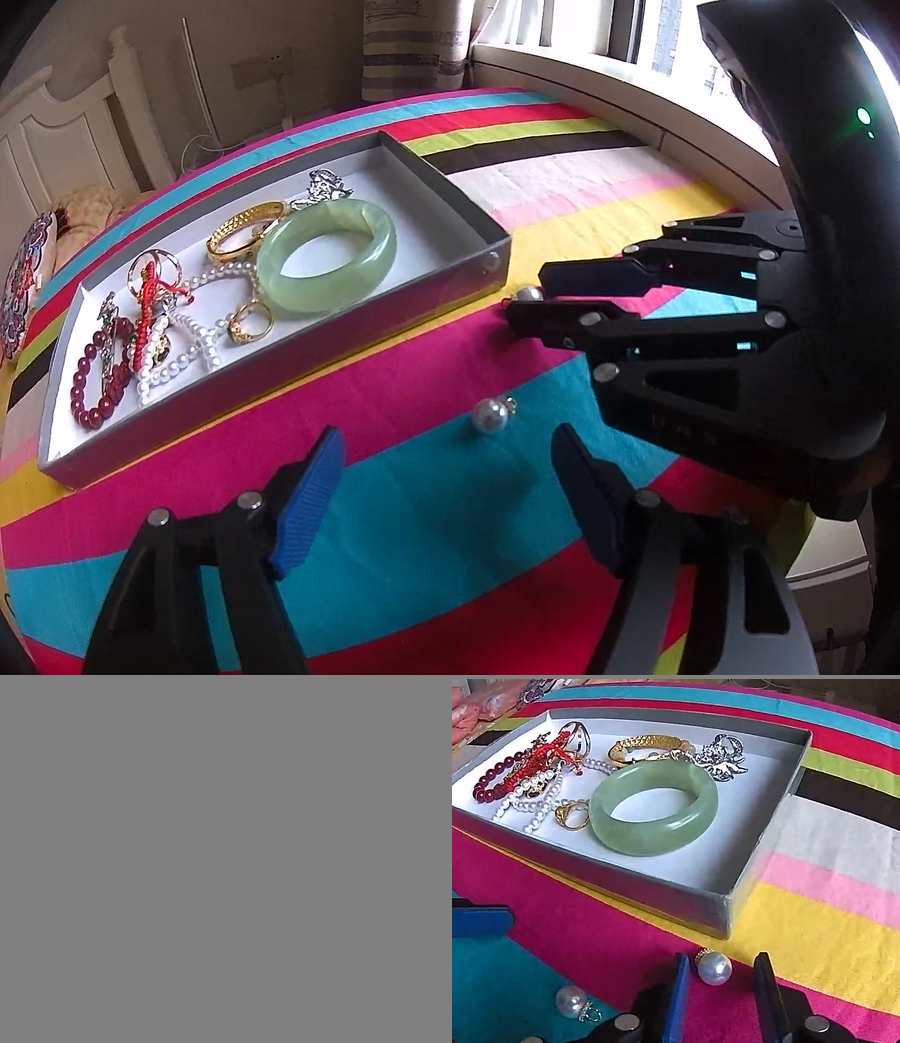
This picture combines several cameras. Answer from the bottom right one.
Tell me if pixel [855, 1042] is beyond 100 millimeters from the camera. Reply YES or NO.
NO

how far is it the grey jewelry box at pixel [667, 902] to the silver brooch at pixel [724, 757]
Answer in a sentence.
The vector from the grey jewelry box at pixel [667, 902] to the silver brooch at pixel [724, 757] has a length of 133 millimeters.

the depth at the silver brooch at pixel [724, 757]? Answer in a sentence.
The silver brooch at pixel [724, 757] lies at roughly 220 millimeters from the camera.

Please report the distance between the lens and the grey jewelry box at pixel [667, 902]. Answer in a sentence.
Seen from the camera, the grey jewelry box at pixel [667, 902] lies at a depth of 133 millimeters.

Which is the far one, pixel [817, 831] or the bedspread at pixel [898, 917]? Answer in a sentence.
When pixel [817, 831] and the bedspread at pixel [898, 917] are compared by camera distance, the farther is pixel [817, 831].

Pixel [864, 914] or pixel [506, 812], which one's closer? Answer in a sentence.
Of pixel [506, 812] and pixel [864, 914], the one in front from the camera's view is pixel [864, 914].

Calculate the distance from pixel [506, 812] to pixel [864, 914]. Tell me briefly.
Straight-line distance, pixel [506, 812] to pixel [864, 914]: 259 millimeters.

